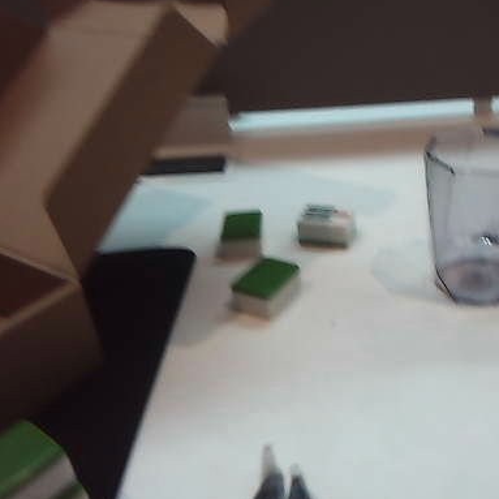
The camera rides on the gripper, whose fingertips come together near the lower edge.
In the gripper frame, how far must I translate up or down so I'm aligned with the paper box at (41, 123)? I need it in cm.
6.6 cm down
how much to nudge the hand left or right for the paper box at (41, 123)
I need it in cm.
22.0 cm left
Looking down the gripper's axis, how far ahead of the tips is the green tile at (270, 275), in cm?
29.3 cm
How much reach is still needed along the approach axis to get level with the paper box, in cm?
36.1 cm
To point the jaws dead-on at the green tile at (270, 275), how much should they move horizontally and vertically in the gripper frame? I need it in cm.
4.7 cm left and 15.4 cm down
